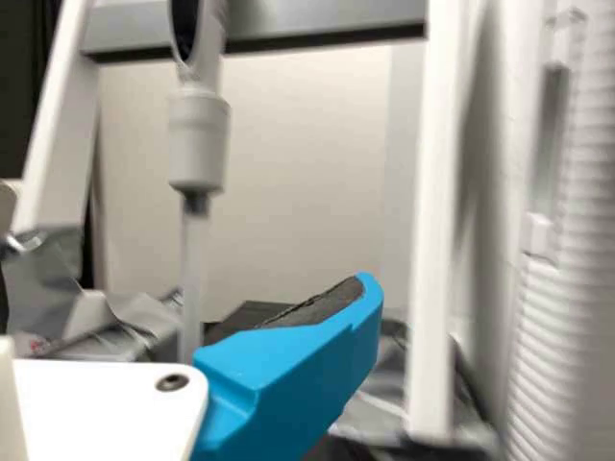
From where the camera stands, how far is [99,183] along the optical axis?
3.751 feet

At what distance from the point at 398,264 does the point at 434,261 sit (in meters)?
0.235

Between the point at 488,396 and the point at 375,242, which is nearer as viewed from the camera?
the point at 488,396

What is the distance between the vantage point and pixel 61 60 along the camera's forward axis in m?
0.305

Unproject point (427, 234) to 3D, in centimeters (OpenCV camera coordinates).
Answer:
(6.2, 0.2, 21.7)

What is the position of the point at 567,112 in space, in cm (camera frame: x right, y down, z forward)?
(11.3, -5.1, 18.4)

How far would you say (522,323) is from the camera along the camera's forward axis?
0.217 m

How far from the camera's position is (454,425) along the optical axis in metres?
0.215

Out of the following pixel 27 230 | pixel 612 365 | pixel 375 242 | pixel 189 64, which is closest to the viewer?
pixel 612 365

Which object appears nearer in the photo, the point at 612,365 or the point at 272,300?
the point at 612,365

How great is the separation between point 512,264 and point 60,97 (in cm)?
31.4

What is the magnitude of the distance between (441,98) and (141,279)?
1.074m

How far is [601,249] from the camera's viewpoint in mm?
175

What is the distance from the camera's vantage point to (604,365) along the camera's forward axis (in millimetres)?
188

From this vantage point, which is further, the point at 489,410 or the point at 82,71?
the point at 82,71

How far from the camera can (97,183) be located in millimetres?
1146

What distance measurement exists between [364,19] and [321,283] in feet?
2.616

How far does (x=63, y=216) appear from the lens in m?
0.308

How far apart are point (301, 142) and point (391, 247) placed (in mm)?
567

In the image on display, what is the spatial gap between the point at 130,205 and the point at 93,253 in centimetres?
16.7

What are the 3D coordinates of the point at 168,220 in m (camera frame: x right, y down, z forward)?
(-0.362, -0.028, 1.098)

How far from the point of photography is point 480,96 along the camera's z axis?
0.268 metres

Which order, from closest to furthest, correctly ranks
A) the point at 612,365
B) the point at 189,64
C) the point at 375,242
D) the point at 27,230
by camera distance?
the point at 612,365 < the point at 189,64 < the point at 27,230 < the point at 375,242
